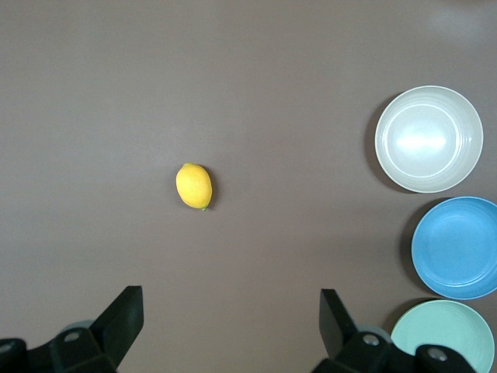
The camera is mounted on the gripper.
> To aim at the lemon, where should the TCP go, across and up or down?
Left: 93 mm; up: 35 mm.
